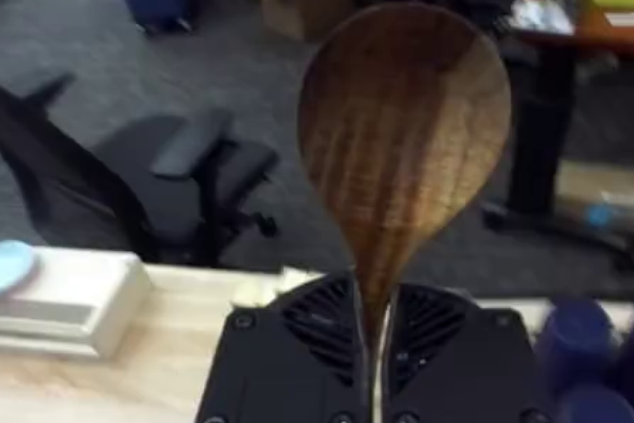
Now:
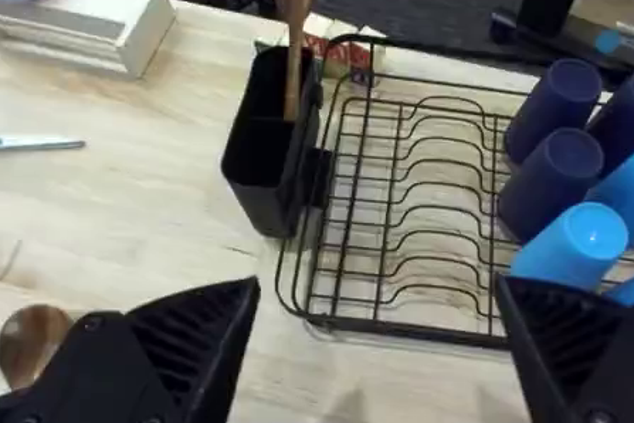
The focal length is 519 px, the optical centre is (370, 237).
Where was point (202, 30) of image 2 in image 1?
[180, 295]
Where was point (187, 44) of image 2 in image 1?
[165, 312]
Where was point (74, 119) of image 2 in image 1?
[33, 419]
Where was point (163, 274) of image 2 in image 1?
out of view
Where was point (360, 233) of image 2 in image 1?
out of view
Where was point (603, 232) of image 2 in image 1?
out of view
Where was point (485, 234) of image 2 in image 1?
out of view
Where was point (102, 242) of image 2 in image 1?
out of view
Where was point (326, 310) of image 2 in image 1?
out of view
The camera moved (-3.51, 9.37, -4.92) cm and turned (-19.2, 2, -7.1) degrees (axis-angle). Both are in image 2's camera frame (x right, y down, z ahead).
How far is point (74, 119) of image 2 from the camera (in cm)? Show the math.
In image 1: (33, 419)
Lens distortion: small
With the camera's turn undone = (33, 419) rotated by (19.2, -2, 7.1) degrees = (14, 198)
Shift in y = 198 - 119 = 79 px
Pixels from centre = 198 - 237 = -39 px
Depth = (focal length × move down - pixels from centre × move ahead) / shift = (519 × 9.37 - (-39) × (-4.92)) / 79 = (4863.03 - 191.88) / 79 = 4671.15 / 79 = 59.1 cm
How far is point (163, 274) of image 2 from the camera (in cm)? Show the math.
In image 1: out of view, so can't triangulate
Estimated depth ≈ 51.4 cm
